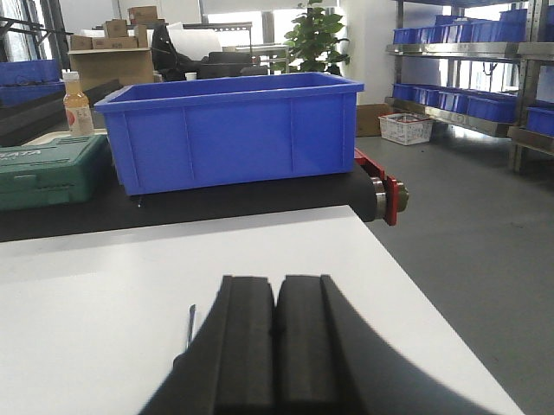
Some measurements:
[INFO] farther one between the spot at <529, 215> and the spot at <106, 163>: The spot at <529, 215>.
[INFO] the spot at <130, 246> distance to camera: 69.2 centimetres.
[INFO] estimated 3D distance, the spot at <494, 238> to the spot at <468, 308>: 69.0 centimetres.
